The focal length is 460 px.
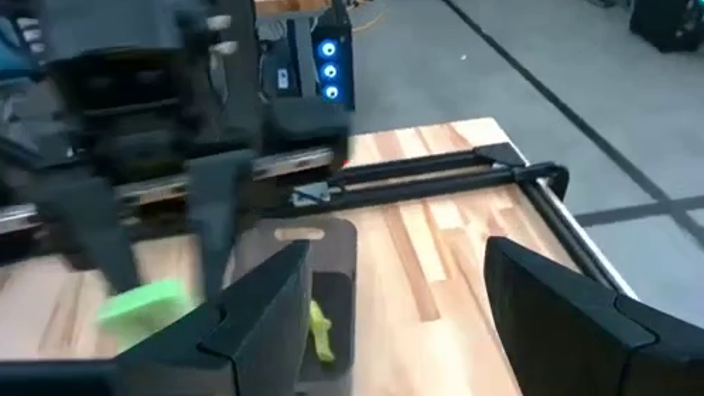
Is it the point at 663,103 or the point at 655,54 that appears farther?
the point at 655,54

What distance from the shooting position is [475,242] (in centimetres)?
59.8

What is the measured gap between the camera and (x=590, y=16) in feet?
11.442

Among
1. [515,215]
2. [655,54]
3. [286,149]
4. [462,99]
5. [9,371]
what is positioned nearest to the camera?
[9,371]

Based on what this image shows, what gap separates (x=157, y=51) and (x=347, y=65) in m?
2.242

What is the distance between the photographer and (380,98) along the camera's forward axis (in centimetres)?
266.0

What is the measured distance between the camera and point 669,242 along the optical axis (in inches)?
66.39

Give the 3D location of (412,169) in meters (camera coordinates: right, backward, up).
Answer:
(0.091, -0.701, 0.044)

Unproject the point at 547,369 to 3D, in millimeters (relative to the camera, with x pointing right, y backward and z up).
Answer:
(34, -79, -29)

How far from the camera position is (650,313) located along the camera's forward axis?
0.066 m

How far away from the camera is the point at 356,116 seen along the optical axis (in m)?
2.506

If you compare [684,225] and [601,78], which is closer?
[684,225]

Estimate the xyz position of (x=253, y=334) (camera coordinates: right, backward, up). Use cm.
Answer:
(-1.4, -6.8, -2.0)

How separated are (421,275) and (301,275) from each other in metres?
0.483

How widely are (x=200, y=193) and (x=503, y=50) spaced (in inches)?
128.28

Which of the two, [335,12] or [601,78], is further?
[601,78]

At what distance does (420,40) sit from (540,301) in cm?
345.5

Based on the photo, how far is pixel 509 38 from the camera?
323.8 centimetres

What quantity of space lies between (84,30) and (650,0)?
372.4 cm

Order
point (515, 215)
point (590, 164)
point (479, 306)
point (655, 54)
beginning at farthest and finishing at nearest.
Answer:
point (655, 54), point (590, 164), point (515, 215), point (479, 306)

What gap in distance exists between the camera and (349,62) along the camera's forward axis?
2.321m

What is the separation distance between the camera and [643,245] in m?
1.688

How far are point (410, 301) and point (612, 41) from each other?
3320mm
